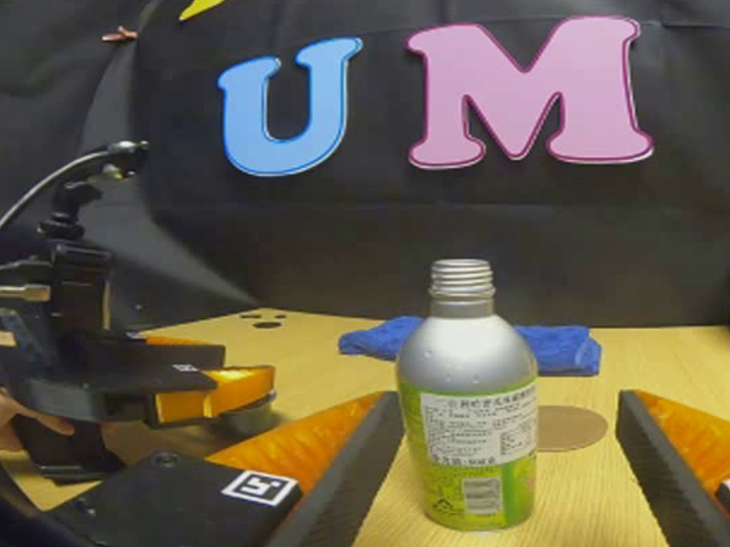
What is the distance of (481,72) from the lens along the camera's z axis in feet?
2.058

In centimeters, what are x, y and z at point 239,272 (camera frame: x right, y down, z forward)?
(-27.7, -0.3, 94.1)

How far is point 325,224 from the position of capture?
0.828 m

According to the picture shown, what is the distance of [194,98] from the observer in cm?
89.2

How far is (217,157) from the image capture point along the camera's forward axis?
884 mm

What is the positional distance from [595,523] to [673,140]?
60.5 centimetres

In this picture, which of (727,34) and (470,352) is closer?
(470,352)

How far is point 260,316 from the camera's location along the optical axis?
91.4cm

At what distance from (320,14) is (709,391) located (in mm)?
956

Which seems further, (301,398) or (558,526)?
(301,398)

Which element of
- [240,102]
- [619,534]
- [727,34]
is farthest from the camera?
[240,102]

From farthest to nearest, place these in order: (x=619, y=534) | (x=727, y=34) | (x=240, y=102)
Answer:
(x=240, y=102) > (x=727, y=34) > (x=619, y=534)

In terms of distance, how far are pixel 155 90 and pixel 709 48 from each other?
1.203 m

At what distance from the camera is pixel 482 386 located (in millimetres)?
181

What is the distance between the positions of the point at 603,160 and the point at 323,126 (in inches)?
19.26

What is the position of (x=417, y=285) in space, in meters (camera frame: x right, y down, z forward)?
(0.092, 0.021, 0.770)

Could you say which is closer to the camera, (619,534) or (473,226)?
(619,534)

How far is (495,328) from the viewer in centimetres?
19.0

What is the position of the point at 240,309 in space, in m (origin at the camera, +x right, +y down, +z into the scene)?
(-0.280, 0.086, 0.957)

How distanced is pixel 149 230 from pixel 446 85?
71.2 centimetres

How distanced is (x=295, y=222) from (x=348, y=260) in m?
0.140

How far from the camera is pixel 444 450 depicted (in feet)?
0.632

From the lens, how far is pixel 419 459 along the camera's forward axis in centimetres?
21.1
